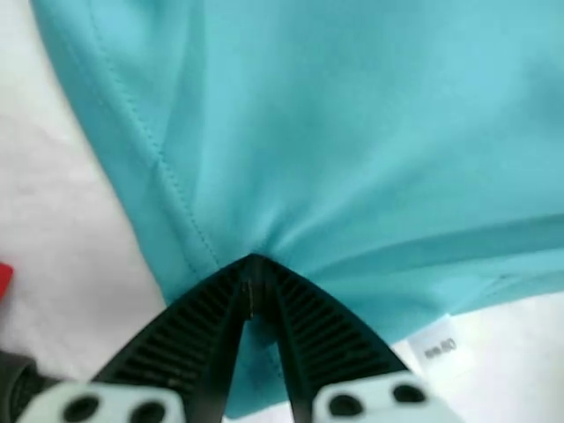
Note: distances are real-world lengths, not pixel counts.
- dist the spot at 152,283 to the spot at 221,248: 1 in.
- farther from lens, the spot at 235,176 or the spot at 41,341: The spot at 41,341.
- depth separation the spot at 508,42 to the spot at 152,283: 1 in.
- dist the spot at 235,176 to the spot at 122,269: 2 in.
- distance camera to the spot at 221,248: 5 in.
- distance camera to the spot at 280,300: 4 in.
